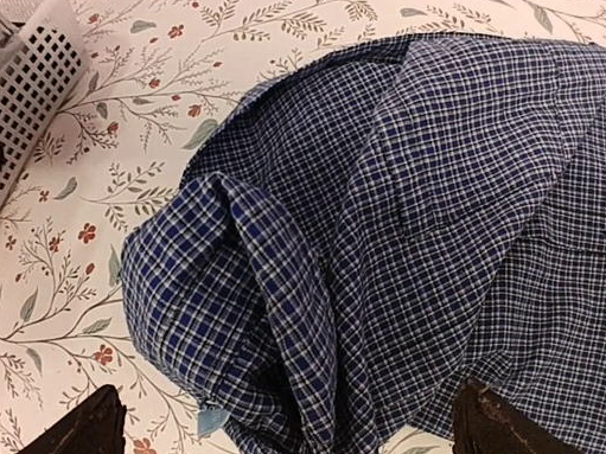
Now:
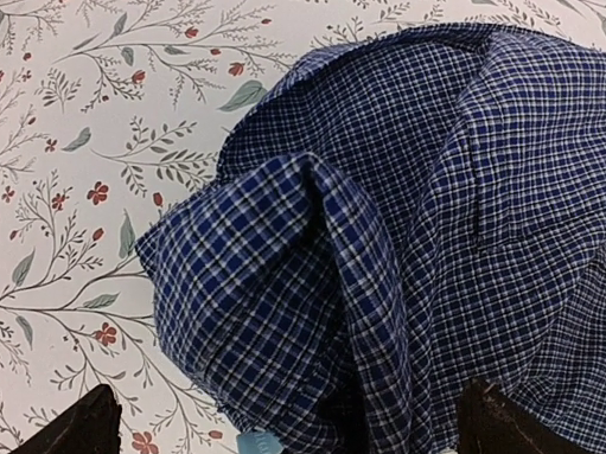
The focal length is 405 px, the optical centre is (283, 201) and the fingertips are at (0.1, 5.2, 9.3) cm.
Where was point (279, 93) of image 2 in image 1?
[222, 127]
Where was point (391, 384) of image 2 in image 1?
[302, 350]
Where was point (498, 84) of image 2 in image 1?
[407, 89]
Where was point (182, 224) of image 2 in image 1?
[134, 240]
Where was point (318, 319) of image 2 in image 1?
[245, 305]
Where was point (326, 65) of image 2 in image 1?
[261, 97]
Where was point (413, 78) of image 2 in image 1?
[342, 97]
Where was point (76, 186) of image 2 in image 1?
[68, 229]
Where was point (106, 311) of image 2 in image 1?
[102, 334]
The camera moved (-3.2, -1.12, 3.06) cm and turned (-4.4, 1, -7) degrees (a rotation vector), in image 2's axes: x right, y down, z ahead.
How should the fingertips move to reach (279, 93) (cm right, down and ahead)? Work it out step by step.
Same point in image 1: (222, 127)
Lens distortion: small
Without the rotation = (222, 127) rotated by (4.4, -1, 7) degrees = (225, 87)
Disparity in x = 225 - 279 = -54 px
Pixels from centre = 225 - 283 = -58 px
Depth = (focal length · move right - pixels from centre · move ahead) / disparity = (405 · (-3.2) - (-58) · 3.06) / (-54) = (-1296 - (-177.48)) / (-54) = -1118.52 / (-54) = 20.7 cm
Right of the camera ≈ -0.2 cm
Down from the camera ≈ -5.7 cm
From the fingertips = (right, down, depth) - fingertips = (-0.2, -5.7, 20.7) - (0.1, 5.2, 9.3) = (-0.3, -10.9, 11.4) cm
Between the fingers? no
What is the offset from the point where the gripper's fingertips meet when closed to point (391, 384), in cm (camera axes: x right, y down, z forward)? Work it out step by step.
Same point in image 1: (302, 350)
Lens distortion: too large to triangulate
Depth ≈ 10.4 cm
Right of the camera ≈ 3.1 cm
Down from the camera ≈ 5.2 cm
From the fingertips = (right, down, depth) - fingertips = (3.1, 5.2, 10.4) - (0.1, 5.2, 9.3) = (3.0, 0.0, 1.1) cm
Between the fingers? maybe
